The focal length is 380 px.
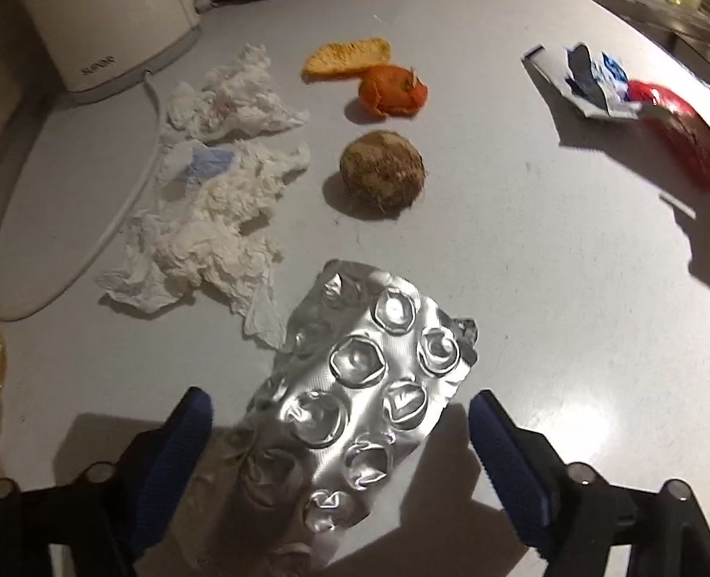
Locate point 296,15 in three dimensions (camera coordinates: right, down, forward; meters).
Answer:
(-0.051, -0.255, 0.288)

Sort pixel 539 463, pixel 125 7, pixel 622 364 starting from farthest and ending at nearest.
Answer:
pixel 125 7 → pixel 622 364 → pixel 539 463

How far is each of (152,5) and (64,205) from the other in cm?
18.6

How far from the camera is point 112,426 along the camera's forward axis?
0.418ft

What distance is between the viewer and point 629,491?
0.064 m

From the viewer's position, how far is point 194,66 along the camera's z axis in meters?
0.258

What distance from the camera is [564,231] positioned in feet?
0.508

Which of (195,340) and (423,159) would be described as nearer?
(195,340)

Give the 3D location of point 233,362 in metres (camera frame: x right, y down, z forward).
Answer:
(-0.046, 0.028, 0.138)

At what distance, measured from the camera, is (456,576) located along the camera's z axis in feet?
0.317

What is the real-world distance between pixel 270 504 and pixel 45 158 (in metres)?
0.323

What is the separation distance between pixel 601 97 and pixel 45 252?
1.118 feet

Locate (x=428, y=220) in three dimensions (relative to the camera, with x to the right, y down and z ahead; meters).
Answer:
(0.032, -0.029, 0.162)

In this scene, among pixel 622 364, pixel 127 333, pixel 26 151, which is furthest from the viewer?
pixel 26 151

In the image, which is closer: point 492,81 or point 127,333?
point 127,333

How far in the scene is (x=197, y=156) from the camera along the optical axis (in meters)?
0.151

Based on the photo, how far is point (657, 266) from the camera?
143 mm

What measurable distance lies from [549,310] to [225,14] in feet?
1.350

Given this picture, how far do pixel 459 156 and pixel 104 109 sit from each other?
0.288 metres

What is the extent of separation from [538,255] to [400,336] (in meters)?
0.075

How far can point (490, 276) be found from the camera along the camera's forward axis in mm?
147

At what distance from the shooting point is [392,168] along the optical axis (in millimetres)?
145

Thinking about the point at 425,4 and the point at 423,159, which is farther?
the point at 425,4
